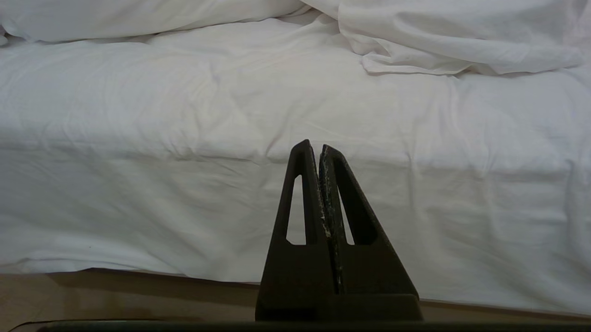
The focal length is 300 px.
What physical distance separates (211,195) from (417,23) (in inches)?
12.11

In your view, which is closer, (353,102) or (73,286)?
(353,102)

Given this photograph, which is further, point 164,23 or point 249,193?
point 164,23

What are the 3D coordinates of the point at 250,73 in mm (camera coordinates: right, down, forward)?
(-55, -111, 353)

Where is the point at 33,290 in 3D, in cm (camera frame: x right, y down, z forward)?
(-67.5, 31.7, 76.6)

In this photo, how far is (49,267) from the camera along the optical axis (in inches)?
18.44

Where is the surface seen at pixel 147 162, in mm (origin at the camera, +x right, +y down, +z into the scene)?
(-171, -6, 344)

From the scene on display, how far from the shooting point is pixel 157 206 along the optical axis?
1.241 ft

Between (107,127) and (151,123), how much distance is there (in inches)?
2.08

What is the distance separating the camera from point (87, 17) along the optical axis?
410 mm

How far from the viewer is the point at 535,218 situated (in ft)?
1.017

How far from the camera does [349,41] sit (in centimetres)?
39.8

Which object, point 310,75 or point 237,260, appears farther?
point 237,260

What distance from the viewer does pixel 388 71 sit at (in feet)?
1.128

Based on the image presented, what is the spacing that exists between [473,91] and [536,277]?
8.97 inches

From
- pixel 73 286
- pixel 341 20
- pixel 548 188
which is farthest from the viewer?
pixel 73 286

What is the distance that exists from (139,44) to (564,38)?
53.6 centimetres

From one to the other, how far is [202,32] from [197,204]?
0.273 m

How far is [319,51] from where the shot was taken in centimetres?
40.0

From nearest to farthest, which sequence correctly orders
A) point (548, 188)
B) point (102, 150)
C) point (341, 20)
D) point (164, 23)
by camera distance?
point (548, 188)
point (102, 150)
point (341, 20)
point (164, 23)

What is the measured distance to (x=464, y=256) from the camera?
352mm

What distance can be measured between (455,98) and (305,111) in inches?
6.67

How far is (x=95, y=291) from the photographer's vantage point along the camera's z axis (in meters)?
0.757
